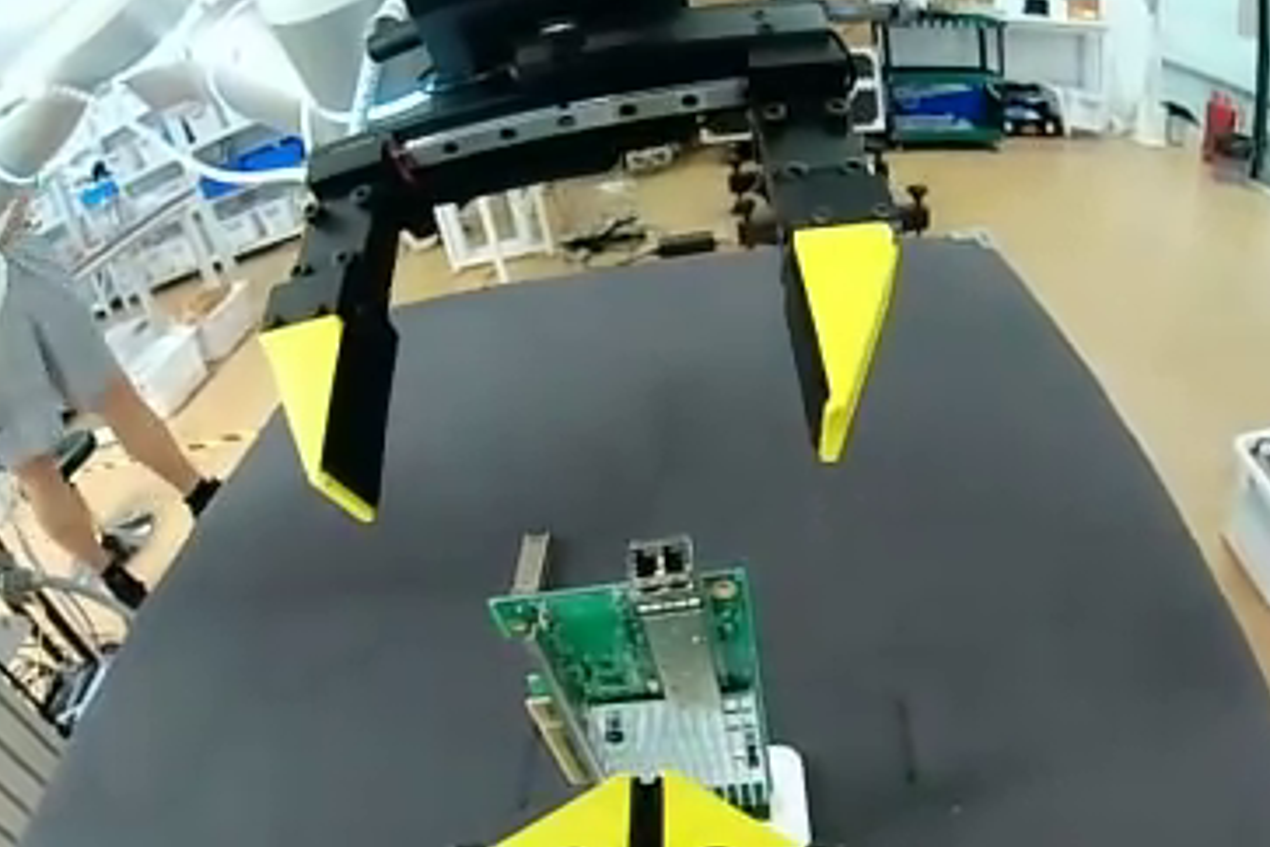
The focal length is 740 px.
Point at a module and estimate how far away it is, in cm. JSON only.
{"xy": [645, 663], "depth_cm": 18.9}
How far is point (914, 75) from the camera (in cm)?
307.9
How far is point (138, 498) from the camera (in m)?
2.13
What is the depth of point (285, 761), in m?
0.33
